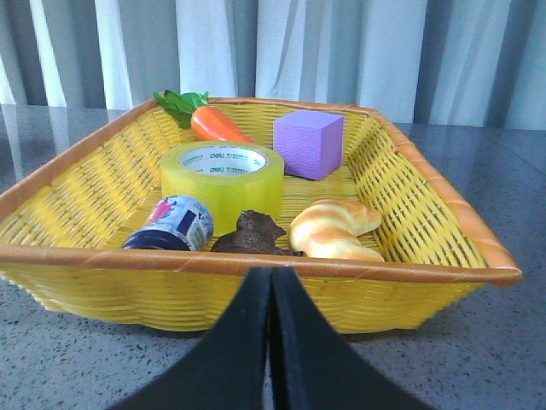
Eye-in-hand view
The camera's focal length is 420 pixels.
The axial distance from the jaws to the yellow basket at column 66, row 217 is 173 mm.
Counting only the direction the gripper points, the croissant is ahead of the jaw tips by 174 mm.
The approach depth from the fingertips to the small jar is about 152 mm.
The sideways correction needed to align the end effector with the croissant is 35 mm to the right.
In the left-right direction, the small jar is displaced from the claw by 63 mm to the left.
The arm's lateral step to align the jaws with the yellow basket is 146 mm to the left.
